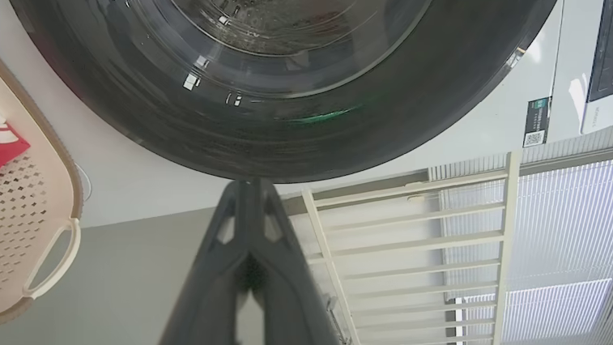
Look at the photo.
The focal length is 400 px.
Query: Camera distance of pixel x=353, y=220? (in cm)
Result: I'd say 179.6 cm.
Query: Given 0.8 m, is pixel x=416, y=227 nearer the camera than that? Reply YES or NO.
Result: NO.
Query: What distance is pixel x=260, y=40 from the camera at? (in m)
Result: It's 0.428 m away.
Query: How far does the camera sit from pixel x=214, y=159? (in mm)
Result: Close to 433 mm.
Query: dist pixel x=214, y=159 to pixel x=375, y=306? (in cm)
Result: That's roughly 181.7 cm.
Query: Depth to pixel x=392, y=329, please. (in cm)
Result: Somewhere near 217.7 cm.
